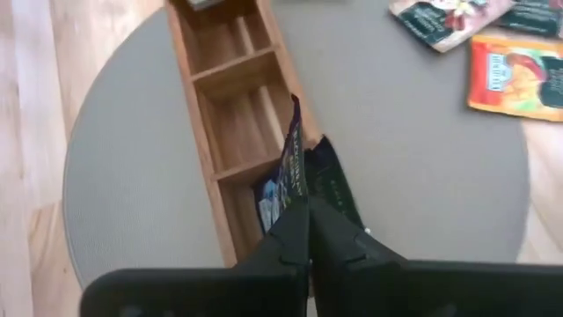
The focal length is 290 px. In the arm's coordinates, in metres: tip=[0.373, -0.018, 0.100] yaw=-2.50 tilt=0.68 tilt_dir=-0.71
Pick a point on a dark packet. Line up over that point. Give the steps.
Dark packet: pixel (534, 18)
Where the gripper would land: (318, 227)
Offset right in the image ≈ 0.176 m
Offset up in the image ≈ 0.161 m
Image right, in the arm's axes = (cos(yaw), sin(yaw)) = (cos(-2.50), sin(-2.50)) = (-0.801, -0.598)
Image up, in the arm's axes = (-sin(yaw), cos(yaw)) = (0.598, -0.801)
Move = offset right × image right + offset up × image up = 0.176 × (-0.801, -0.598) + 0.161 × (0.598, -0.801) = (-0.045, -0.234) m
Goal = tip + move = (0.373, -0.018) + (-0.045, -0.234) = (0.328, -0.252) m
Distance to move = √((-0.045)² + (-0.234)²) = 0.238 m
Lined up already (within 0.02 m)? 0.238 ≥ 0.02, so no
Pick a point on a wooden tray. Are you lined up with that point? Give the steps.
Wooden tray: pixel (239, 76)
Where the gripper would land: (318, 227)
Offset right in the image ≈ -0.054 m
Offset up in the image ≈ 0.109 m
Image right, in the arm's axes = (cos(yaw), sin(yaw)) = (cos(-2.50), sin(-2.50)) = (-0.801, -0.598)
Image up, in the arm's axes = (-sin(yaw), cos(yaw)) = (0.598, -0.801)
Move = offset right × image right + offset up × image up = -0.054 × (-0.801, -0.598) + 0.109 × (0.598, -0.801) = (0.108, -0.055) m
Goal = tip + move = (0.373, -0.018) + (0.108, -0.055) = (0.481, -0.073) m
Distance to move = √(0.108² + (-0.055)²) = 0.121 m
Lined up (within 0.02 m)? 0.121 ≥ 0.02, so no
